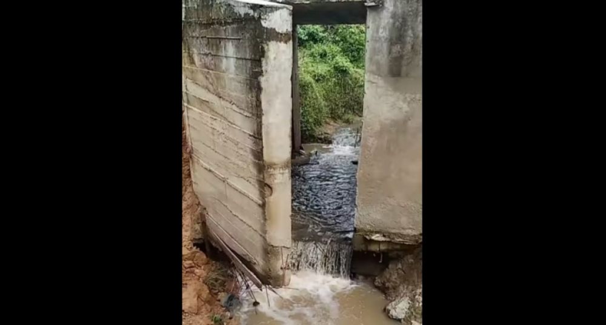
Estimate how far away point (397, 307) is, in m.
5.29
